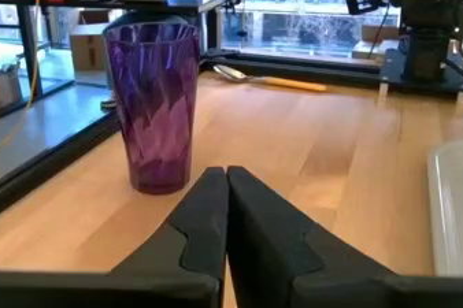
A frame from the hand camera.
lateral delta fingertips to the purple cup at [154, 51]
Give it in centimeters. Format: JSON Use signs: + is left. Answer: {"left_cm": 3.4}
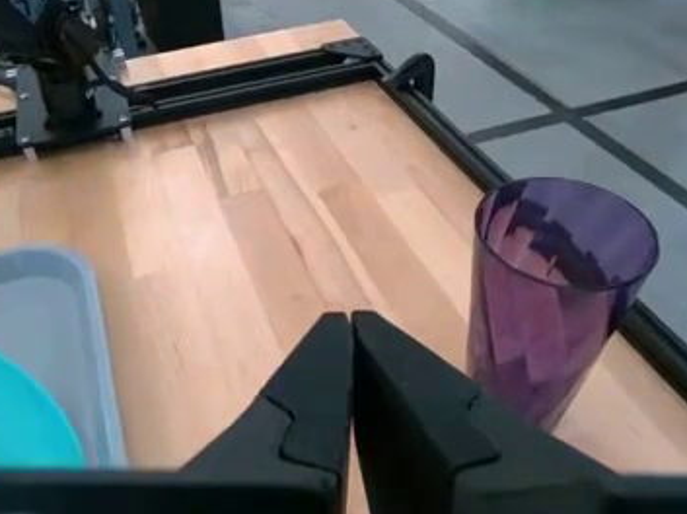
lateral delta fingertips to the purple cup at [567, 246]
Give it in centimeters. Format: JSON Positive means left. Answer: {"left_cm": -15.9}
